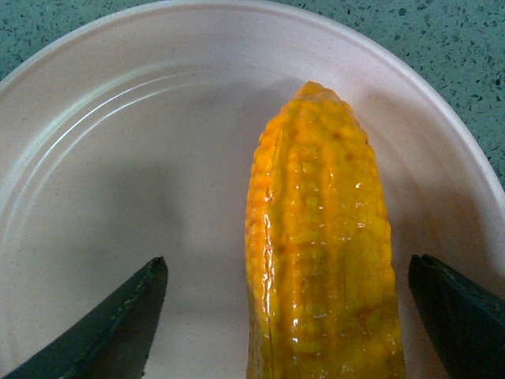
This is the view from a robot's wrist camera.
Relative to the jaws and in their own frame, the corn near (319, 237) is 0.4 inches right, 0.8 inches up and 0.5 inches back.
